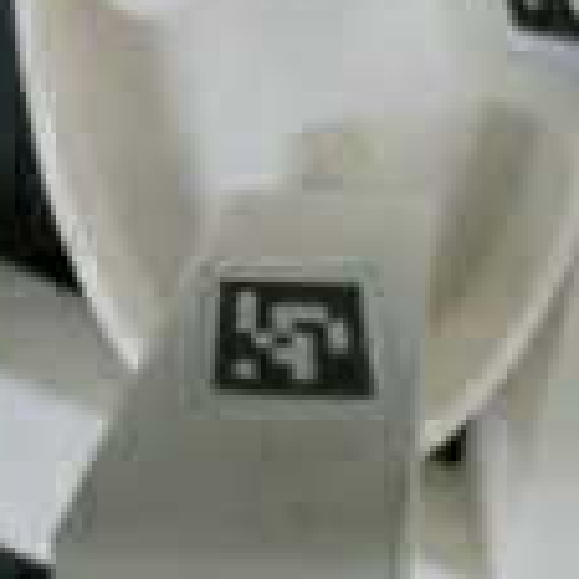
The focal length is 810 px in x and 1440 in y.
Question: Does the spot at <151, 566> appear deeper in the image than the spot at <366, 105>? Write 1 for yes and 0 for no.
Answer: 0

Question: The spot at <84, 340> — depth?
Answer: About 16.2 centimeters.

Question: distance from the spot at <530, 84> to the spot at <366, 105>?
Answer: About 4.7 centimeters.

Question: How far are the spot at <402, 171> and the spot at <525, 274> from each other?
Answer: About 2.7 centimeters.

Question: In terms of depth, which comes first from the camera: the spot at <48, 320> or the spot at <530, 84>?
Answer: The spot at <530, 84>.

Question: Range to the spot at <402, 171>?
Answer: About 16.3 centimeters.

